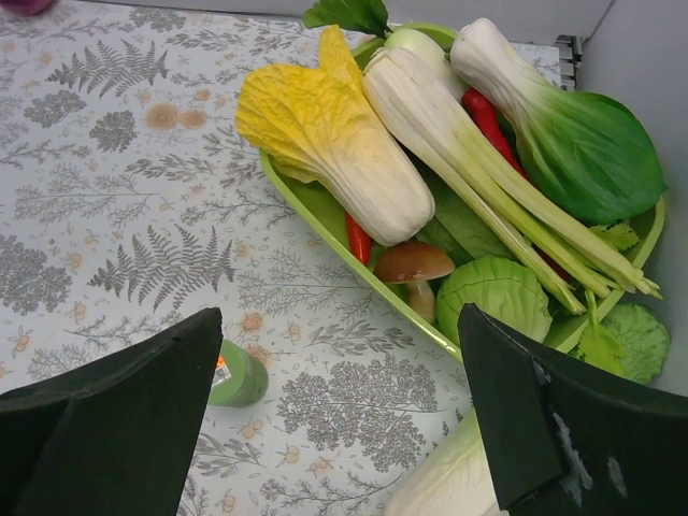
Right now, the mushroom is 24.7 cm from the gripper tips.
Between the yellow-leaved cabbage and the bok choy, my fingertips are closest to the yellow-leaved cabbage.
